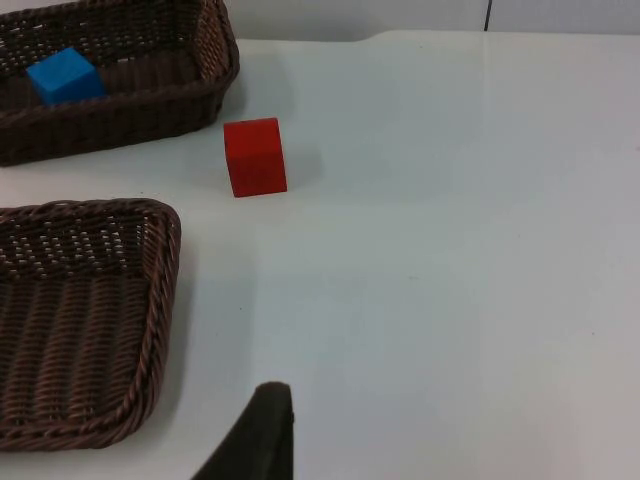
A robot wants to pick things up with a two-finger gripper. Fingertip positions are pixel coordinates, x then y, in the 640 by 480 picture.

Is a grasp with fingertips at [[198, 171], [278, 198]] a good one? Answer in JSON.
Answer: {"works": false, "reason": "slips"}

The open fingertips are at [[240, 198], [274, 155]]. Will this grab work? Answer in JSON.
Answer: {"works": false, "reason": "finger_hits_object"}

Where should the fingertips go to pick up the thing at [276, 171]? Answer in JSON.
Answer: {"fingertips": [[217, 167], [294, 158]]}

